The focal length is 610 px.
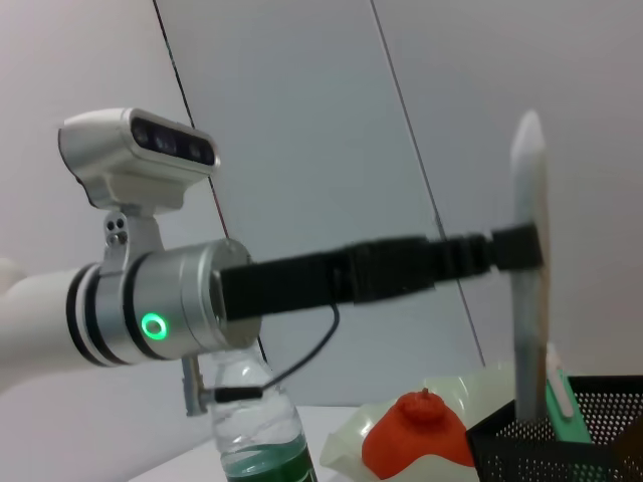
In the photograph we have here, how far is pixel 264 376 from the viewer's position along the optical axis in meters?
0.430

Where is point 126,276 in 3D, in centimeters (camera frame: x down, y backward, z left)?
(1.5, -27.4, 9.1)

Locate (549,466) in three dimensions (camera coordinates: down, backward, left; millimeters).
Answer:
(90, -247, -89)

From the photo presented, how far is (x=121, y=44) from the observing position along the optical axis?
0.917 m

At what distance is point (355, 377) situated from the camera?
2.646ft

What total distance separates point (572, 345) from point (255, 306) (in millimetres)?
409

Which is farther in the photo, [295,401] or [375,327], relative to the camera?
[295,401]

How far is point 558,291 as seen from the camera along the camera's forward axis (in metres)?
0.566

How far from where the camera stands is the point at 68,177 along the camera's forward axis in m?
0.835

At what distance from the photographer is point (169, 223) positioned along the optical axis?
909 mm

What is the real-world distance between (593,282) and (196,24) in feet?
2.171

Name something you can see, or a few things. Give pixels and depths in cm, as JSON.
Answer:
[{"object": "orange", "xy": [413, 439], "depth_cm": 47.2}]

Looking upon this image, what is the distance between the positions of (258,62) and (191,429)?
51.9cm

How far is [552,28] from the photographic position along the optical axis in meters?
0.516

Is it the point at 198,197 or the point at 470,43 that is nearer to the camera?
the point at 470,43

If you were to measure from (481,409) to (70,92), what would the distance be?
0.684 metres

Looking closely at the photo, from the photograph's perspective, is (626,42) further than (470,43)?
No

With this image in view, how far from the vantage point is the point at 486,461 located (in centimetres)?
27.2
